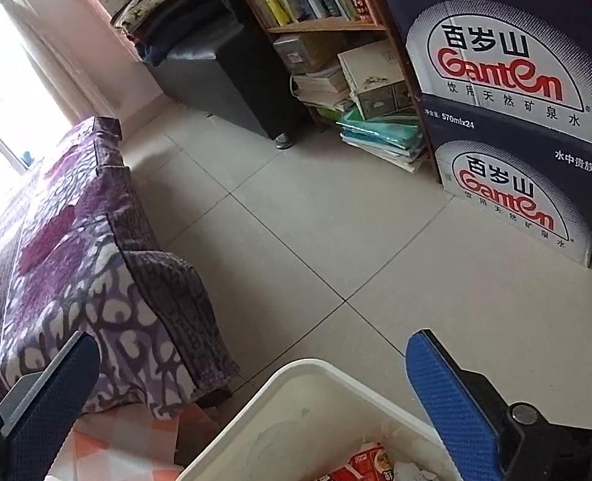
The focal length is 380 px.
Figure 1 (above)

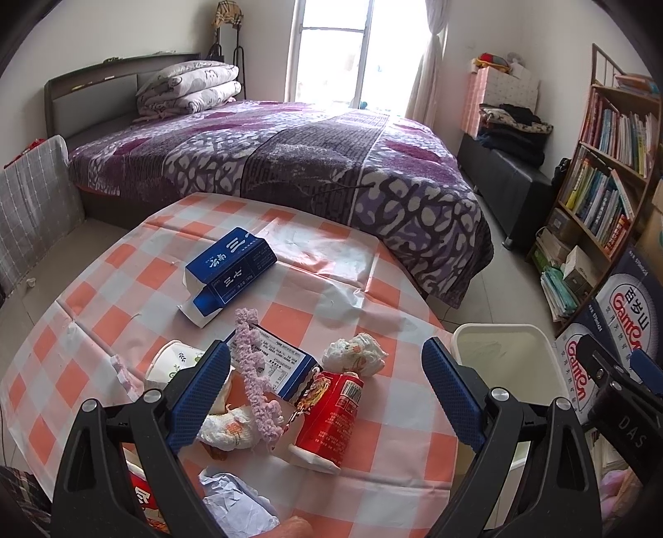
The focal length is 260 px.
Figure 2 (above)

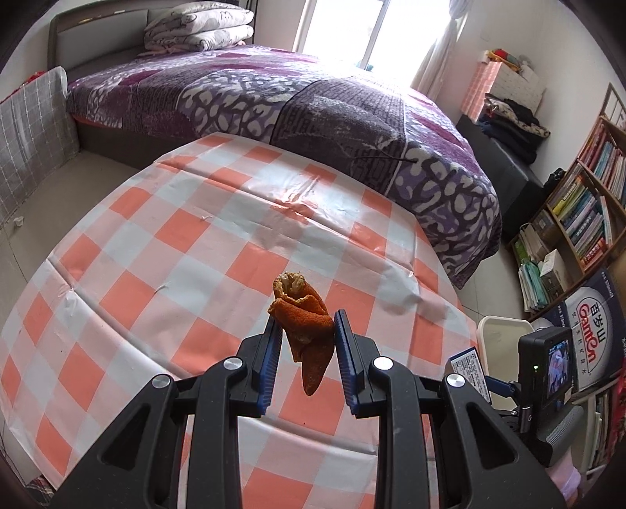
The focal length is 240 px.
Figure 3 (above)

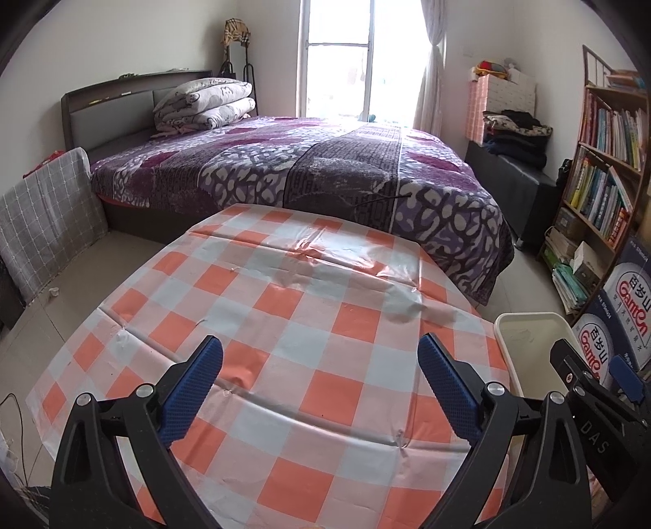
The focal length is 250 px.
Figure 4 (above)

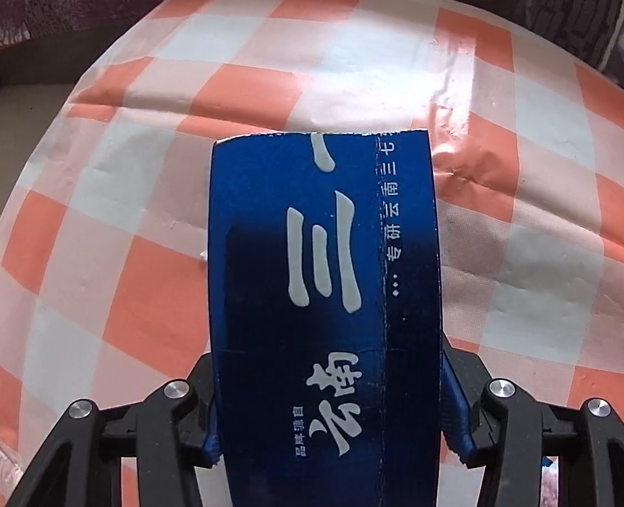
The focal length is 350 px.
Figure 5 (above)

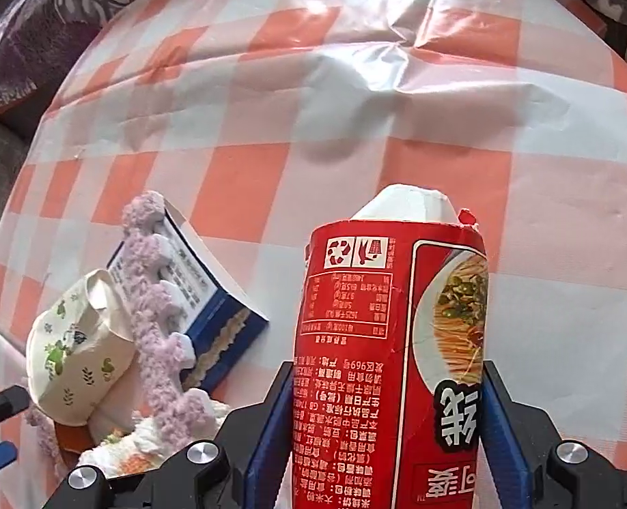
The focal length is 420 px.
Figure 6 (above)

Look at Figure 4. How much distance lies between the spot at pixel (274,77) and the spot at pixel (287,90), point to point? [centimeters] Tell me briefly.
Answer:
roughly 21.9cm
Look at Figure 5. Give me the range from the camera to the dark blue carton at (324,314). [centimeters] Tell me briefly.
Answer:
The camera is 7.5cm from the dark blue carton at (324,314).
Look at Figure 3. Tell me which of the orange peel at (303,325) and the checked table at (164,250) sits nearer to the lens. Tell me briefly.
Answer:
Closer: the orange peel
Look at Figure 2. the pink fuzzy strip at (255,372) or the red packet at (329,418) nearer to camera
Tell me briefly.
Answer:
That would be the red packet.
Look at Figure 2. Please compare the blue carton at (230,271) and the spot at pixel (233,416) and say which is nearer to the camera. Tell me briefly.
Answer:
The spot at pixel (233,416).
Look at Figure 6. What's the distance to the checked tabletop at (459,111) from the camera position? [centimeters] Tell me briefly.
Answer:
That's 17.4cm.
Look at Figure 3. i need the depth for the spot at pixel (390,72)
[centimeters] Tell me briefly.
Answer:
Estimated at 174.8cm.
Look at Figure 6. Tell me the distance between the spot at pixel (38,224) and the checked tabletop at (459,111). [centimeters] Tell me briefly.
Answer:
Best guess: 37.1cm.
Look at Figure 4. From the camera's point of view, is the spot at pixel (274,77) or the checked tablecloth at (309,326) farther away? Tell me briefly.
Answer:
The spot at pixel (274,77) is deeper.
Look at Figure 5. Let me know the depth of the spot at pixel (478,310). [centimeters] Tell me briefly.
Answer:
It's about 13.5cm away.
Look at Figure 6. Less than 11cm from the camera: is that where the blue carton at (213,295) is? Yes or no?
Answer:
no
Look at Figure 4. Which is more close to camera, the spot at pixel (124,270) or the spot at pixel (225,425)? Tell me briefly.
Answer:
Looks like the spot at pixel (225,425).
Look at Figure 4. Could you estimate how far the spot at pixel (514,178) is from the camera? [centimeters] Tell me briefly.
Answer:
About 102.4cm.
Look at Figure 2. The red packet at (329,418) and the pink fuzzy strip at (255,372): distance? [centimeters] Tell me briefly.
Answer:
Roughly 8.4cm.
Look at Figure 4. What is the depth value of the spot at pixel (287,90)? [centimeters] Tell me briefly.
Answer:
Around 214.6cm.
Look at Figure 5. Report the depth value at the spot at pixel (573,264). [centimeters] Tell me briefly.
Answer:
The spot at pixel (573,264) sits about 12.9cm away.
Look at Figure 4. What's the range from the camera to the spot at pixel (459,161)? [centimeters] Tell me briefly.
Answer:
That's 82.2cm.
